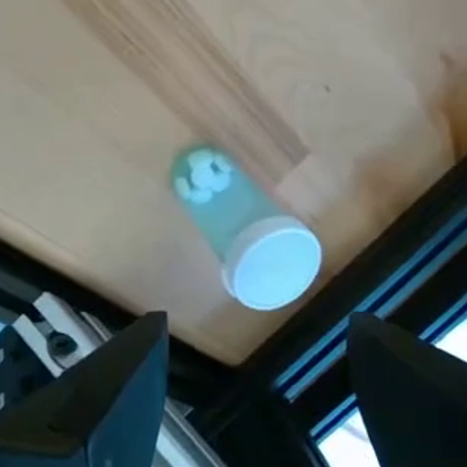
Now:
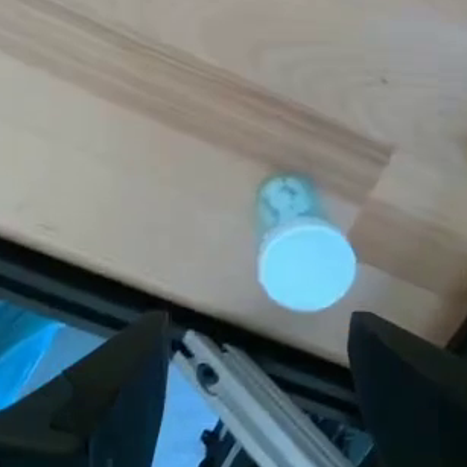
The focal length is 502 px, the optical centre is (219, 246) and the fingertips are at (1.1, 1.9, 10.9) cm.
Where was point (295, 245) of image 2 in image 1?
[278, 247]
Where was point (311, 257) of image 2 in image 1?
[284, 260]
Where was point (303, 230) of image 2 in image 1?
[290, 232]
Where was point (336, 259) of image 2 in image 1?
[303, 265]
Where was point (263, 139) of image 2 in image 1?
[205, 104]
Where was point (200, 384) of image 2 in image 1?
[48, 354]
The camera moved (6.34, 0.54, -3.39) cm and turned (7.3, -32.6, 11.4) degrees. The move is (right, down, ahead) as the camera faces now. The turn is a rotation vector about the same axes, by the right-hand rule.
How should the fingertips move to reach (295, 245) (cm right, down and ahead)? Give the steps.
Same point in image 1: (278, 247)
Lens distortion: small
With the camera's turn undone = (278, 247) rotated by (-7.3, 32.6, -11.4) degrees = (636, 272)
Shift in x = 636 - 295 = 341 px
Pixels from centre = 636 - 219 = 417 px
Depth = (focal length × move right - pixels from centre × move ahead) / shift = (502 × 6.34 - 417 × (-3.39)) / 341 = (3182.68 - (-1413.63)) / 341 = 4596.31 / 341 = 13.5 cm
Right of the camera = (x - centre x) × depth / focal length = (295 - 219) × 13.5 / 502 = 2.0 cm
Down from the camera = (y - centre y) × depth / focal length = (245 - 246) × 13.5 / 502 = 0.0 cm
From the fingertips = (right, down, depth) - fingertips = (2.0, 0.0, 13.5) - (1.1, 1.9, 10.9) = (0.9, -1.9, 2.6) cm
Between the fingers? no
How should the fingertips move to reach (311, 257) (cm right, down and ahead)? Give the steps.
Same point in image 1: (284, 260)
Lens distortion: small
With the camera's turn undone = (284, 260) rotated by (-7.3, 32.6, -11.4) degrees = (651, 288)
Shift in x = 651 - 311 = 340 px
Pixels from centre = 651 - 219 = 432 px
Depth = (focal length × move right - pixels from centre × move ahead) / shift = (502 × 6.34 - 432 × (-3.39)) / 340 = (3182.68 - (-1464.48)) / 340 = 4647.16 / 340 = 13.7 cm
Right of the camera = (x - centre x) × depth / focal length = (311 - 219) × 13.7 / 502 = 2.5 cm
Down from the camera = (y - centre y) × depth / focal length = (257 - 246) × 13.7 / 502 = 0.3 cm
From the fingertips = (right, down, depth) - fingertips = (2.5, 0.3, 13.7) - (1.1, 1.9, 10.9) = (1.4, -1.6, 2.8) cm
Between the fingers? no
